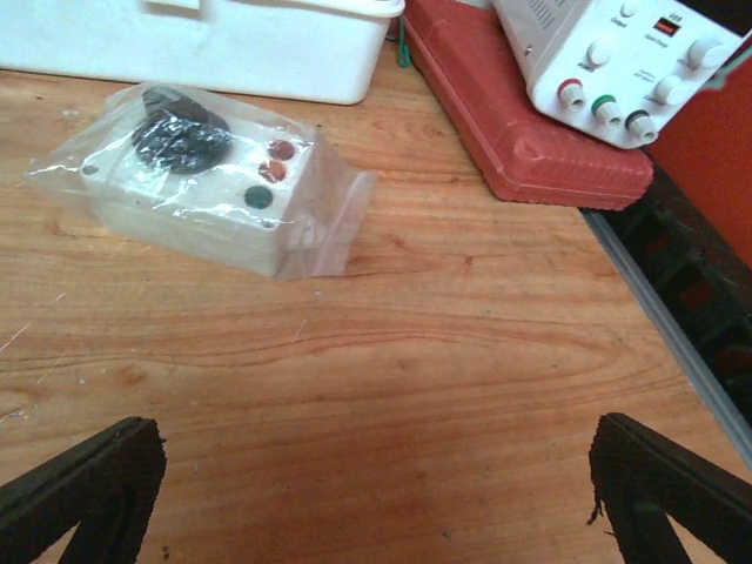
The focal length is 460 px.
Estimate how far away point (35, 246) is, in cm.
19.0
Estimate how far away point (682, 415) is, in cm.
22.0
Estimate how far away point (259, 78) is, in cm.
28.6
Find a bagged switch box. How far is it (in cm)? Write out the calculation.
Position in the image: (200, 189)
Edge pixels: (74, 136), (361, 222)
Size in the image = sqrt((361 - 74)^2 + (222 - 136)^2) = 300 px
Actual size: about 12.5 cm
Depth = focal length * actual size / size in the image = 460 * 12.5 / 300 = 19.2 cm
